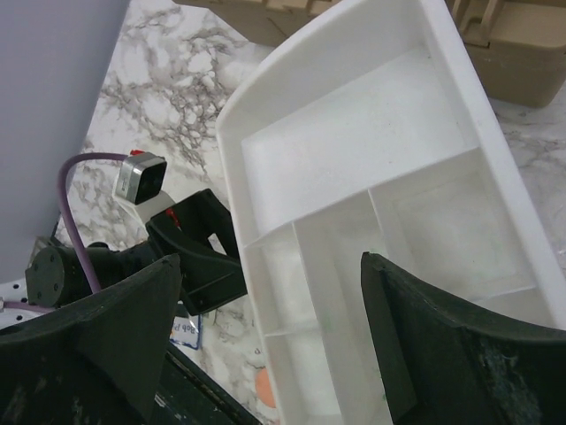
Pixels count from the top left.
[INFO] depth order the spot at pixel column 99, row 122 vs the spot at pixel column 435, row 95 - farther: the spot at pixel column 99, row 122
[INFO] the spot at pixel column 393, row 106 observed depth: 22.1 cm
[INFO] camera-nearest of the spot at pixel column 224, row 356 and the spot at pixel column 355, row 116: the spot at pixel column 355, row 116
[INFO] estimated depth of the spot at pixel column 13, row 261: 79.4 cm
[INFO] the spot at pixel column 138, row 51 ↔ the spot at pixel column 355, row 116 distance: 62.9 cm
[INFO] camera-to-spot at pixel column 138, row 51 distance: 69.1 cm
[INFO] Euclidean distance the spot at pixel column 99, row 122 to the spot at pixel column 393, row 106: 70.7 cm
